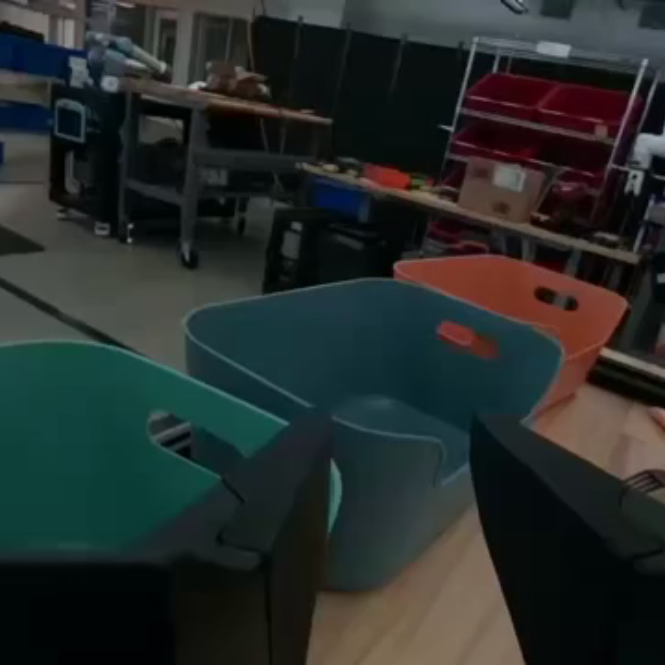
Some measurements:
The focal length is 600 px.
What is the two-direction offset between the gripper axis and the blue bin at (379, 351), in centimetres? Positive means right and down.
0.9, 14.6

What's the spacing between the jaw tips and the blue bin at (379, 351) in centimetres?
44.9

